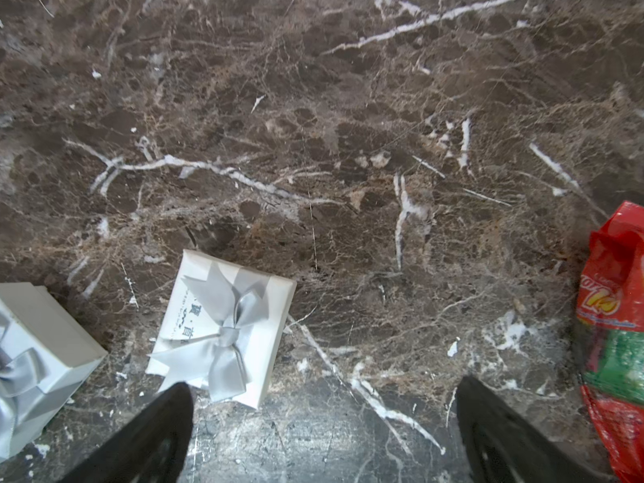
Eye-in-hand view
Prompt: What's the distance to the closed white bow box located at (51, 334) from the camera position (centimeters)? Answer in a sentence.
Response: From the viewpoint of this photo, the closed white bow box located at (51, 334) is 18 cm away.

Prompt: Between the closed white bow box located at (51, 334) and point (34, 385), what's the distance (centimeters)? Reply in plain English.
Response: Straight-line distance, the closed white bow box located at (51, 334) to point (34, 385): 3 cm.

Prompt: Work out how far point (248, 325) is from the camera's viewpoint. Use centimeters. Answer in a sentence.
Response: The depth at point (248, 325) is 17 cm.

